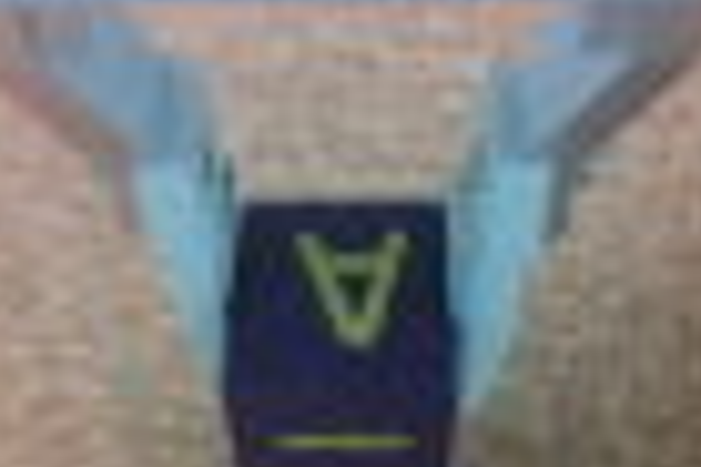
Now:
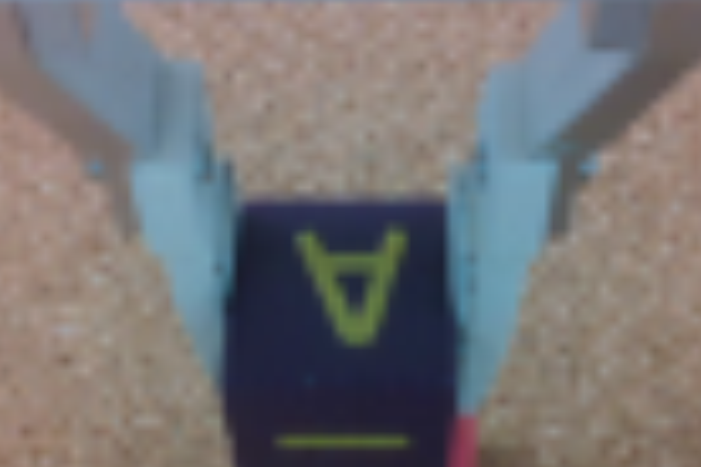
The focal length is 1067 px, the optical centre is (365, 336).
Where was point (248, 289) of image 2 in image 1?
moved
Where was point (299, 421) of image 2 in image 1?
moved
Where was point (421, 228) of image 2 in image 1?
moved
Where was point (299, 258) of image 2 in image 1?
moved
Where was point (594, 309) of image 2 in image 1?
out of view
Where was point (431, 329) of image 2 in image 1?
moved
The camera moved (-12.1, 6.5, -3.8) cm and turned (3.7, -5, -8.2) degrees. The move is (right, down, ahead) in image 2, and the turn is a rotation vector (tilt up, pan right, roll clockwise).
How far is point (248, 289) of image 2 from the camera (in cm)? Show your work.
Same point in image 1: it moved, so can't triangulate
Depth: about 17.0 cm
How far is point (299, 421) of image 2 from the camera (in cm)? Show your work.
Same point in image 1: it moved, so can't triangulate
Depth: about 16.8 cm
